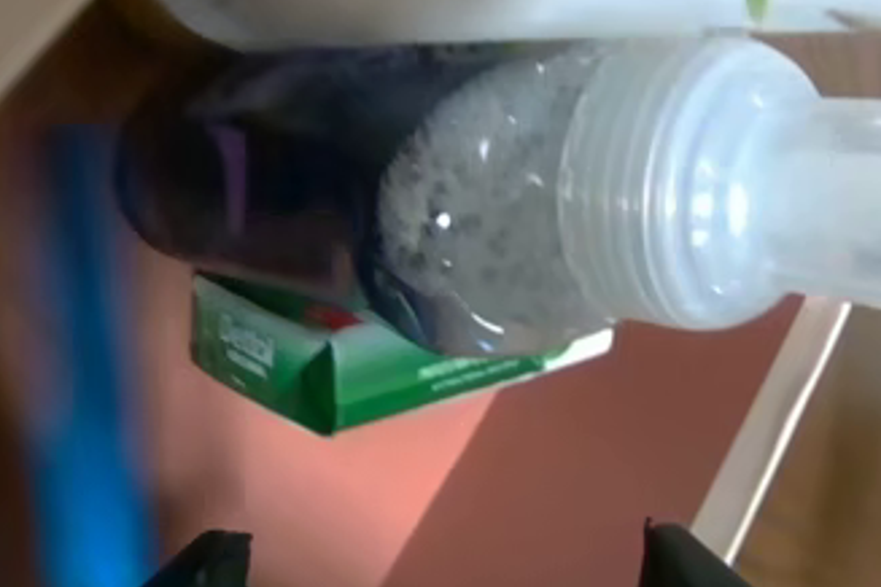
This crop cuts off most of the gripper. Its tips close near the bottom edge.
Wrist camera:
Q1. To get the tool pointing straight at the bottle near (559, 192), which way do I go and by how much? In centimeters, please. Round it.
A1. Shift 2 centimetres right and 3 centimetres up.

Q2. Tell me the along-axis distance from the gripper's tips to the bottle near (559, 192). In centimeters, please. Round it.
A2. Approximately 4 centimetres.

